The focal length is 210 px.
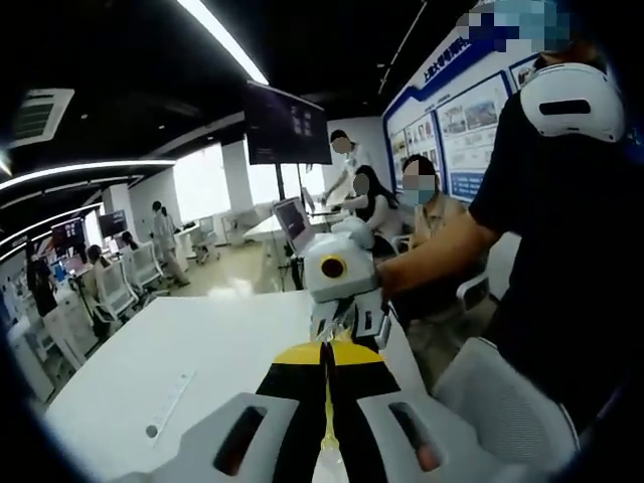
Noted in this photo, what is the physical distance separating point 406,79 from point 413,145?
42.24 inches

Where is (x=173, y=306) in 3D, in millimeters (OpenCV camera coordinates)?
(-724, 306, 786)

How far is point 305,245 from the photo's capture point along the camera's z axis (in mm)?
1023

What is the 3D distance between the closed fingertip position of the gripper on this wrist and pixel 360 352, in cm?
4.3

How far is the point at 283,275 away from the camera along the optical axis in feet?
9.76

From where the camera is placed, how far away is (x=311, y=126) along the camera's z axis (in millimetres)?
964

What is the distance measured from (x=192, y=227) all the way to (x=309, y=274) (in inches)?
191.17

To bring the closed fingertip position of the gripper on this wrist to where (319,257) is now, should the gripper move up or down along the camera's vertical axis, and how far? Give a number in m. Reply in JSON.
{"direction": "up", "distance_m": 0.035}

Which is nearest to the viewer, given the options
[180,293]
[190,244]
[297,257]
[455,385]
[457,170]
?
[455,385]

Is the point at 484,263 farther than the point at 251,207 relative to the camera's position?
No

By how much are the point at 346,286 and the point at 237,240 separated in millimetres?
5122

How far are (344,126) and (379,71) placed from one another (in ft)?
5.91

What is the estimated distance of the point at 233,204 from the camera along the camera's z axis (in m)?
4.78

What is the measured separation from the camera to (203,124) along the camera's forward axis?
3.26 metres

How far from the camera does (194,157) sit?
4484 millimetres

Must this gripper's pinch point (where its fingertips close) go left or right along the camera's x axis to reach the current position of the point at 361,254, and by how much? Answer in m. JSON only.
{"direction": "right", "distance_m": 0.039}

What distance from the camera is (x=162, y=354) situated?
469 mm

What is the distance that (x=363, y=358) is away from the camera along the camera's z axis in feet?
0.26

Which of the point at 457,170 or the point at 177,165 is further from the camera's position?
the point at 177,165

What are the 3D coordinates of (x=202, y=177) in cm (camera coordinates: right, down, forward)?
(-314.8, -163.2, 460.5)

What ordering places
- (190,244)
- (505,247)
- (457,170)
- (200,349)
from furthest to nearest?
(190,244)
(457,170)
(505,247)
(200,349)

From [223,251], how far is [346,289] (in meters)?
5.17

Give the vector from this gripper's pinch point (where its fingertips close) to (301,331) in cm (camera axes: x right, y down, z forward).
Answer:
(-7.1, 21.5, 46.4)

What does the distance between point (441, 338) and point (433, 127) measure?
2.27 m

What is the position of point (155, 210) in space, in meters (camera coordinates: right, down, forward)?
(-2.774, -0.501, 2.615)

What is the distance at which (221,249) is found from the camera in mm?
5015

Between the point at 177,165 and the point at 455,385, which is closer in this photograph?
the point at 455,385
